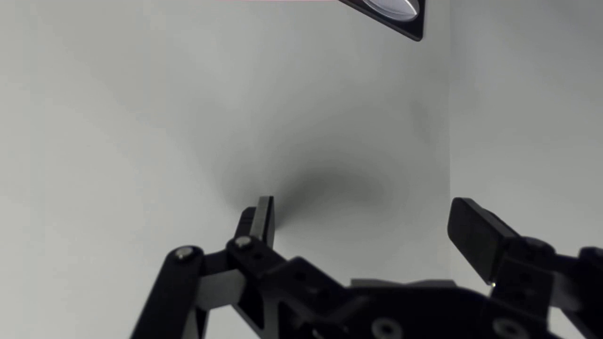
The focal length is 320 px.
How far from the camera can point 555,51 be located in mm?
547

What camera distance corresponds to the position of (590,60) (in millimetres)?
601

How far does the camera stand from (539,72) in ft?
1.60

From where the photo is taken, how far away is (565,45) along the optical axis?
1.905 ft

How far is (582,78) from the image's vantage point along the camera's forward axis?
54.8 centimetres

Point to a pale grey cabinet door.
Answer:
[142,94]

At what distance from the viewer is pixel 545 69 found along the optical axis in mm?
500

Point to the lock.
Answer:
(396, 7)

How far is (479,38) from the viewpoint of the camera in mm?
455
